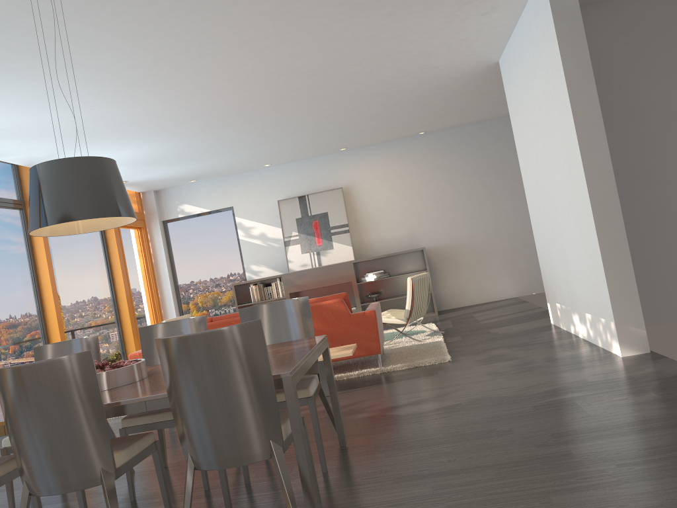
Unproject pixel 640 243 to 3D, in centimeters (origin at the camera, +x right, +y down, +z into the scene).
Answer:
(288, -6, 560)

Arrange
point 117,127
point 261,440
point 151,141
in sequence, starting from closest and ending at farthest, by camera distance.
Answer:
1. point 261,440
2. point 117,127
3. point 151,141

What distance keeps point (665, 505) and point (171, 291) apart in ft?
31.7

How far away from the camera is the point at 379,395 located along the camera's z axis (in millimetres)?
4865

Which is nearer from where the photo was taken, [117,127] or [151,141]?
[117,127]

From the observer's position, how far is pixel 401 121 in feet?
29.9

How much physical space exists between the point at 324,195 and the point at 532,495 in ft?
27.4

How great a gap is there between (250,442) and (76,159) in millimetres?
1760

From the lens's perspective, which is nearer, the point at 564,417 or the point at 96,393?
the point at 96,393

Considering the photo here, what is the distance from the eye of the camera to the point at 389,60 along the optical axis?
6176mm

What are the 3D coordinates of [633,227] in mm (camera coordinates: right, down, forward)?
(2823, -201, 5607)

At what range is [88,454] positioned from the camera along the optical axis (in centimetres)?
251

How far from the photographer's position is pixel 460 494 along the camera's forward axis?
266 cm

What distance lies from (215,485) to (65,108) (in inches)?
162

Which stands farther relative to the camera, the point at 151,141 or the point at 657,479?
the point at 151,141

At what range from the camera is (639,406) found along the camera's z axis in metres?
3.39

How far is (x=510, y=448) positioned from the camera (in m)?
3.11

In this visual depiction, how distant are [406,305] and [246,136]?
10.8 ft

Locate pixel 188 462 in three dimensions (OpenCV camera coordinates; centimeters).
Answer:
(-64, 90, 249)

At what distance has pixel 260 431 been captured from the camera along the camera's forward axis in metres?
2.43

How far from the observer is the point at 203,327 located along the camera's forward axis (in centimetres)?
390

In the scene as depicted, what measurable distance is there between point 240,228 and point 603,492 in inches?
356

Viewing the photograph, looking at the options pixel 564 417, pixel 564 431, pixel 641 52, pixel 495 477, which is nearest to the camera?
pixel 495 477
